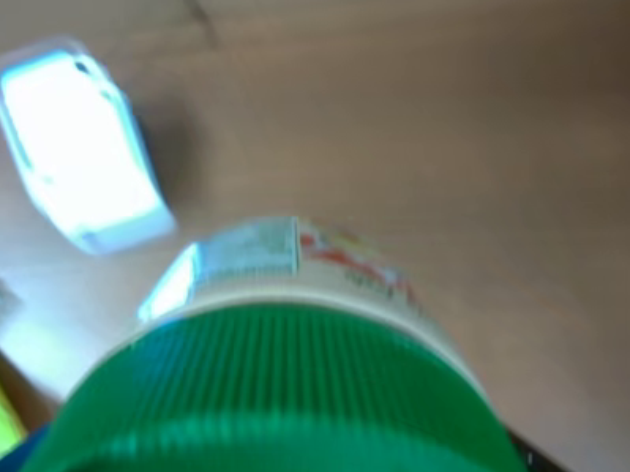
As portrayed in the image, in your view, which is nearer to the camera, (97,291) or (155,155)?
(97,291)

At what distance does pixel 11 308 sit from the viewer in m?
0.445

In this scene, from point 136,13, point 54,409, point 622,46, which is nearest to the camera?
point 54,409

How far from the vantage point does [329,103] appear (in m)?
0.492

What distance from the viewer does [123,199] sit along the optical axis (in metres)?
0.403

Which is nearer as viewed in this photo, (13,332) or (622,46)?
(13,332)

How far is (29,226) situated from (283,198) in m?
0.245

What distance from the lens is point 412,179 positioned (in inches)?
18.25

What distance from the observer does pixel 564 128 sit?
472mm

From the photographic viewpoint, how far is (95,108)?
1.326 ft

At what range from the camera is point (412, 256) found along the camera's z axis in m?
0.441

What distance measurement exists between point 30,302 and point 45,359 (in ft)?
0.181

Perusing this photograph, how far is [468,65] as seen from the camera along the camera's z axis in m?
0.497

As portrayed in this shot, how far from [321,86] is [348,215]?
136mm

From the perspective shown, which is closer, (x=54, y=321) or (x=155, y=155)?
(x=54, y=321)

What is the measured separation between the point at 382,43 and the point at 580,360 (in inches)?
13.12

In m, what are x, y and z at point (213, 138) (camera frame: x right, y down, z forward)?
(-0.097, -0.094, 0.487)

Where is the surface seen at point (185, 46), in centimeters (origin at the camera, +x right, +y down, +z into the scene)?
(-12.9, -18.8, 50.4)

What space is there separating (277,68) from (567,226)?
30.1 centimetres

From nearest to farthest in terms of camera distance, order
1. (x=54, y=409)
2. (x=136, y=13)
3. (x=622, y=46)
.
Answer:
(x=54, y=409), (x=136, y=13), (x=622, y=46)

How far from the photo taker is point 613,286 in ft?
1.397

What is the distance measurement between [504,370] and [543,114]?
233 mm

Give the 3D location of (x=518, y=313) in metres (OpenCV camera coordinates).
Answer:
(0.163, 0.062, 0.422)
